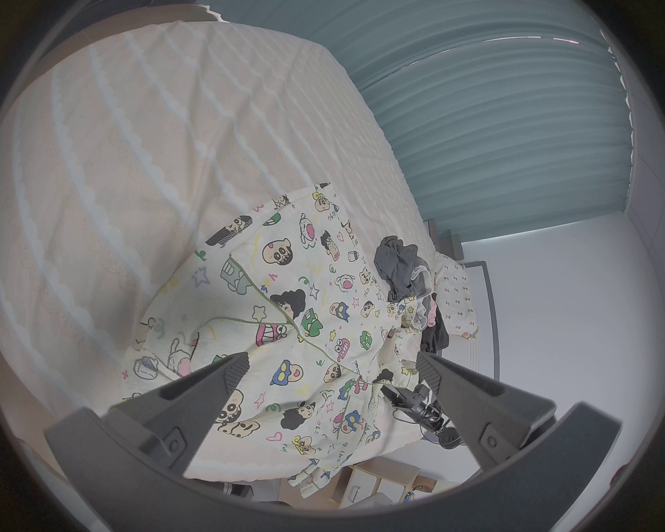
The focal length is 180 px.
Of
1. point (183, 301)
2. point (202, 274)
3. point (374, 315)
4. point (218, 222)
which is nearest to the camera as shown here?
point (183, 301)

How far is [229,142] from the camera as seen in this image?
0.207 meters

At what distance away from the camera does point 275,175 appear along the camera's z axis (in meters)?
0.270

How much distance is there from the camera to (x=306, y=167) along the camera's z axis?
33.2cm

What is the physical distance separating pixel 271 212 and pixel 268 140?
14.1 centimetres

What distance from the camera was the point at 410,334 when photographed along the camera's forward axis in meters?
0.549

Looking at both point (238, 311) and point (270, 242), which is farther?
point (270, 242)

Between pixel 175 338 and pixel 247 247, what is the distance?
131mm

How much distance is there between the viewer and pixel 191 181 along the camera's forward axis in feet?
0.545

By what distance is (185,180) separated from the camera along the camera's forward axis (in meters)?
0.161

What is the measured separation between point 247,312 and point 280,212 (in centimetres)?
15.5

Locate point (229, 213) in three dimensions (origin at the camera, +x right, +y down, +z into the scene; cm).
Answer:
(-12.9, -6.5, 20.3)

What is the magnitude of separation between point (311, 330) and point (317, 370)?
0.230ft

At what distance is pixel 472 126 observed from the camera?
2.664 feet

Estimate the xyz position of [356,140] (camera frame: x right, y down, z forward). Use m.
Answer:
(0.087, -0.451, 0.561)

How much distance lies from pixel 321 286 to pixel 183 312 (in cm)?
21.1

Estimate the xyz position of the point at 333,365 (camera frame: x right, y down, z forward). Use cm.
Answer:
(0.2, 18.2, 30.1)

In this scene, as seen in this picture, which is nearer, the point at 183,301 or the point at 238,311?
the point at 183,301

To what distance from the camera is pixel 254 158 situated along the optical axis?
0.790 feet

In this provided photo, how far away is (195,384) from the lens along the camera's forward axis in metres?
0.048

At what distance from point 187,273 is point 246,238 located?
83 mm

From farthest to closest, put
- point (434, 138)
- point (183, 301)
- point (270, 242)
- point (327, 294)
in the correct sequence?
point (434, 138)
point (327, 294)
point (270, 242)
point (183, 301)

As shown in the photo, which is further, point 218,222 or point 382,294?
point 382,294
